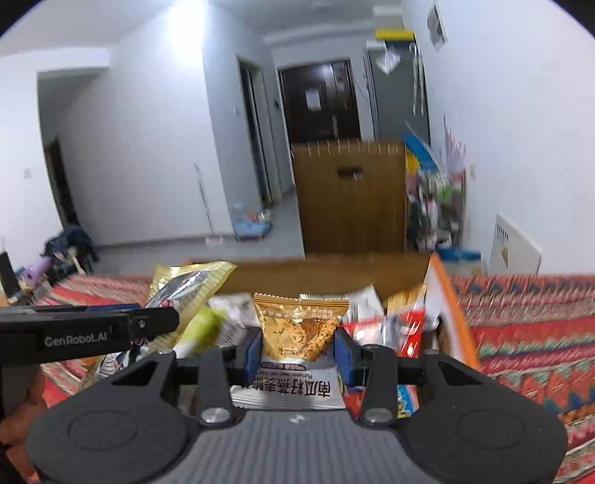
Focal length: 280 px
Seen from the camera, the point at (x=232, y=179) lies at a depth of 2.65 m.
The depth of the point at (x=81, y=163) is 2.70 m.
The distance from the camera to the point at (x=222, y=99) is 2.32 m.
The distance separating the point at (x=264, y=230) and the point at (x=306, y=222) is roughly 1.77 m.
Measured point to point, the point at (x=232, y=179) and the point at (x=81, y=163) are 2.38 m apart.
